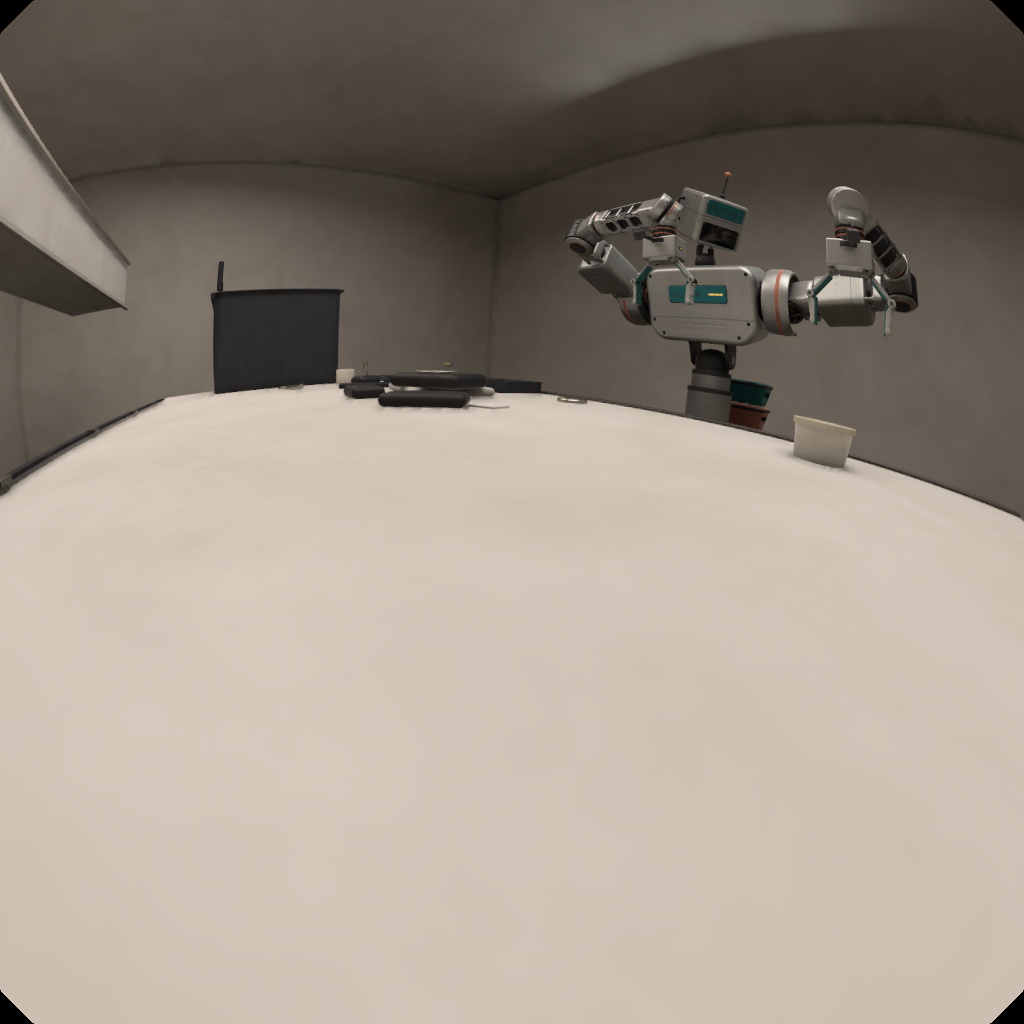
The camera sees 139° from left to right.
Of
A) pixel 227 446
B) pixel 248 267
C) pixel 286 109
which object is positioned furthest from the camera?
pixel 248 267

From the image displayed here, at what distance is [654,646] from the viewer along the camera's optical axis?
0.12 m

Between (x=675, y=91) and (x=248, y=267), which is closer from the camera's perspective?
(x=675, y=91)

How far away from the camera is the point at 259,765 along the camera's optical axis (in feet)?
0.22

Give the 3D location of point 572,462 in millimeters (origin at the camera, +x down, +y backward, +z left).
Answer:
(-41, -347, -50)

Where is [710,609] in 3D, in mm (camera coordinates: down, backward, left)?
(35, -137, -71)

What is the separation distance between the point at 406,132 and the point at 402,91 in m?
0.69

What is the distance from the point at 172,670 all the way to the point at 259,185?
4.77 metres

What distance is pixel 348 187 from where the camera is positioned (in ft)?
10.65

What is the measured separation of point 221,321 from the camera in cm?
128.1

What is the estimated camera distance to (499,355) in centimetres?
486.1

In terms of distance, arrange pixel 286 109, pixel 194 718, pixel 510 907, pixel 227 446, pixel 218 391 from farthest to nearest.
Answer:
pixel 286 109 > pixel 218 391 > pixel 227 446 > pixel 194 718 > pixel 510 907

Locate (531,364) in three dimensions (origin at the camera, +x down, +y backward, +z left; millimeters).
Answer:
(-1621, -4448, -214)

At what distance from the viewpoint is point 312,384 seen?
1.62 m

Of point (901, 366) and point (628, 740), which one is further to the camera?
point (901, 366)

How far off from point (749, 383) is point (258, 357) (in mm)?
1905

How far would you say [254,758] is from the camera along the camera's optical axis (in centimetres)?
6.8

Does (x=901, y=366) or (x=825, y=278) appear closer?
(x=825, y=278)

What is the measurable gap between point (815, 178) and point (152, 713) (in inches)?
142.71

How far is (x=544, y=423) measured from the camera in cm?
57.5

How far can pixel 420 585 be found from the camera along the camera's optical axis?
0.15 metres

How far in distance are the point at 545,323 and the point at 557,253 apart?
783mm

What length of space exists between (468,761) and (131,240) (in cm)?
475.3
